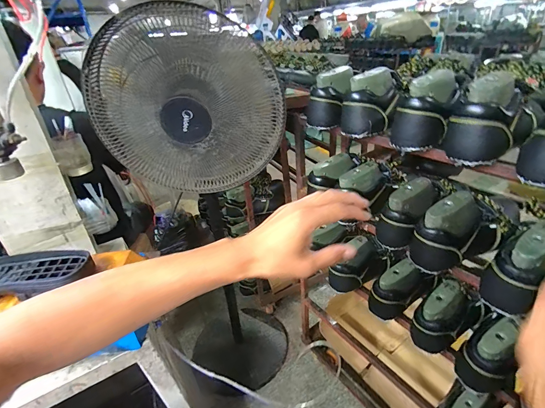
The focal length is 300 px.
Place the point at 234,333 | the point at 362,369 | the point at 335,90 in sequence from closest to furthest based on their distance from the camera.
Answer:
1. the point at 335,90
2. the point at 362,369
3. the point at 234,333

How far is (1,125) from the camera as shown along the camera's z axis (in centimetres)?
42.1

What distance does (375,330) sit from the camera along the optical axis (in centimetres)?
114.8

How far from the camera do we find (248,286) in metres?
1.372

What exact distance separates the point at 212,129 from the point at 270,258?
420mm

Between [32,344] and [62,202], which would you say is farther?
[62,202]

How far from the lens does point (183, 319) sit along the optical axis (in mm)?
1551

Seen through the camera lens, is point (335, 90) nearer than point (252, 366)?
Yes

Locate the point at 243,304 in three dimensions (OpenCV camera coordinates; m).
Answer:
(-0.131, 0.456, 1.404)

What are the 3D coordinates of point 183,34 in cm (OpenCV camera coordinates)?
(-18.9, -36.3, 64.0)

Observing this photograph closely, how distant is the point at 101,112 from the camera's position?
0.677m

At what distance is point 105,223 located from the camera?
82.7 centimetres

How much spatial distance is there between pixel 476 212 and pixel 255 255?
16.88 inches

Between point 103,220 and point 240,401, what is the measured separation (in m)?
0.775

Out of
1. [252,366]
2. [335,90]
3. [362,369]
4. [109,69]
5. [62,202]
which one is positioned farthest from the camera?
[252,366]

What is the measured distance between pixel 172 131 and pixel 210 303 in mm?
1127

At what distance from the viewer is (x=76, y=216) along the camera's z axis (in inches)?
30.45

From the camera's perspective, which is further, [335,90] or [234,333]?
[234,333]

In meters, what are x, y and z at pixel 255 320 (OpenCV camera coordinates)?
(-0.072, 0.519, 1.368)

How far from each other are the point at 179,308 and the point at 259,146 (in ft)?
3.743

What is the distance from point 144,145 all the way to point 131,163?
74 mm

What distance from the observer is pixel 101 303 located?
0.301 m

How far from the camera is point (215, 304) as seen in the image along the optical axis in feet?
5.184
